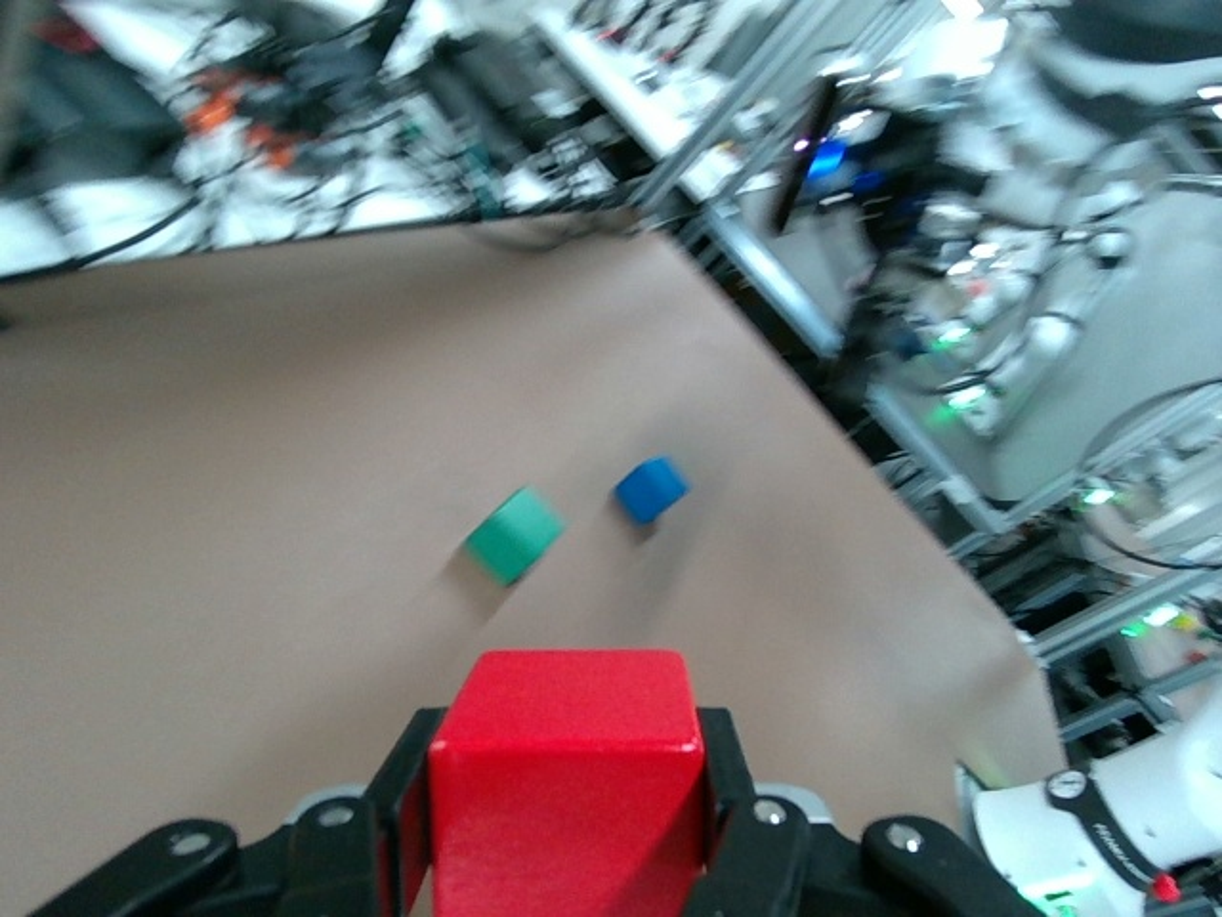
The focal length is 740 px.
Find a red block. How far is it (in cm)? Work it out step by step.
Pixel: (566, 755)
Edge pixels: (430, 784), (703, 784)
Span in pixels = 703 - 430 = 273 px
True span ≈ 4.8 cm
Distance = focal length · true span / span in pixels = 740 · 4.8 / 273 = 13.0 cm
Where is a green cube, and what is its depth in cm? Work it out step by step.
Pixel: (516, 535)
Edge pixels: (484, 567), (547, 505)
Span in pixels = √((547 - 484)² + (567 - 505)²) = 88 px
True span ≈ 7.1 cm
Distance = focal length · true span / span in pixels = 740 · 7.1 / 88 = 59.7 cm
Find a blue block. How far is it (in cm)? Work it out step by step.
Pixel: (655, 486)
Edge pixels: (626, 509), (676, 468)
Span in pixels = √((676 - 626)² + (509 - 468)²) = 65 px
True span ≈ 7.0 cm
Distance = focal length · true span / span in pixels = 740 · 7.0 / 65 = 79.7 cm
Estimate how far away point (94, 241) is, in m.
0.52
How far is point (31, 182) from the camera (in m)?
0.51
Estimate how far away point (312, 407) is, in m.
0.57
